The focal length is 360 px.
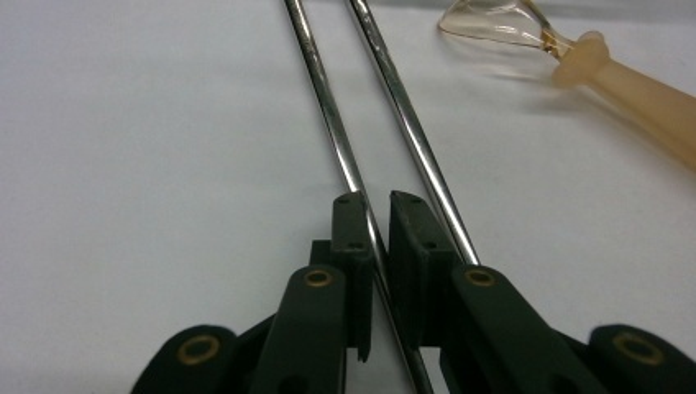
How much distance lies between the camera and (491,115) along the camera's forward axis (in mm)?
128

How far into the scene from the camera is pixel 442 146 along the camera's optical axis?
123 mm

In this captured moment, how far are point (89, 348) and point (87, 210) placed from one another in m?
0.042

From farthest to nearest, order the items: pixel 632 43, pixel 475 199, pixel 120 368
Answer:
pixel 632 43 → pixel 475 199 → pixel 120 368

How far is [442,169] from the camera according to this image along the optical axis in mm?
120

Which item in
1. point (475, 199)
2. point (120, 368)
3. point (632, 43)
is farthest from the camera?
point (632, 43)

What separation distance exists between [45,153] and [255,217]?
0.248 feet

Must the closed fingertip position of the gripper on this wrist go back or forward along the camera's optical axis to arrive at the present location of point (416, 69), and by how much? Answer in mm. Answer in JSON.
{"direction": "forward", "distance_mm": 21}

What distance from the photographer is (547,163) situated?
12.1 cm

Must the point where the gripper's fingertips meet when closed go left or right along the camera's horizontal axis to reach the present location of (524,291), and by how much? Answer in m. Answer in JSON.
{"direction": "right", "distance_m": 0.043}

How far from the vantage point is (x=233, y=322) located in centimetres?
10.0

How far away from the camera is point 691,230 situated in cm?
11.3

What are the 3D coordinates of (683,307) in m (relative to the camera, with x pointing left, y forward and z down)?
(-0.099, 0.104, 0.033)

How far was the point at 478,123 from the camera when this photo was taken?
12.7cm

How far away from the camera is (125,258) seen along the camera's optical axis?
106mm

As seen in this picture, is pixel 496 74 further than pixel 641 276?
Yes

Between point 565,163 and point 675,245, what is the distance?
0.040 metres

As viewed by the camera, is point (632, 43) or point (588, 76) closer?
point (588, 76)

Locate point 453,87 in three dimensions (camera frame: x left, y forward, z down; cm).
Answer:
(-3.9, 13.2, -4.1)

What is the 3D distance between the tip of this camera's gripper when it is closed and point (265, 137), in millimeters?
48

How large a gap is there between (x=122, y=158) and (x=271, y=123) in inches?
2.00

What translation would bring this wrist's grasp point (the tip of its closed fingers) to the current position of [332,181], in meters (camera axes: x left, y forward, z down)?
(0.015, 0.004, -0.013)

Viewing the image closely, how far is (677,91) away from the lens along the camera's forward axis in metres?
0.115

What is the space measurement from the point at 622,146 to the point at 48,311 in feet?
0.623

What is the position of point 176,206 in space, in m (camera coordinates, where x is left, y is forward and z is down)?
(0.054, 0.113, 0.003)

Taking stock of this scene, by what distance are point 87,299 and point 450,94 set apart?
13.4cm
